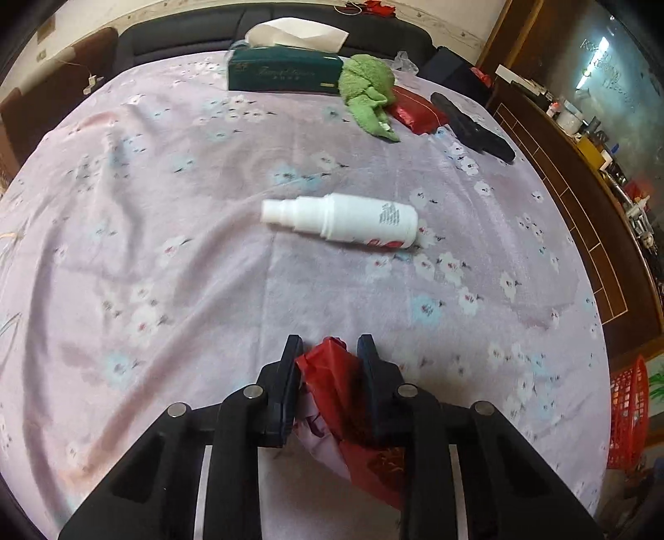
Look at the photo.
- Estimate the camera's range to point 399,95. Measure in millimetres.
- 279 mm.
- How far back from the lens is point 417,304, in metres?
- Estimated at 0.155 m.
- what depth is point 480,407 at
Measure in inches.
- 2.4 in.
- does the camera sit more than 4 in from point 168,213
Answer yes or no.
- yes
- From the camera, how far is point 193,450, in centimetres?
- It's roughly 5.4 cm from the lens.
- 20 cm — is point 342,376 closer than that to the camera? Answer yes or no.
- yes
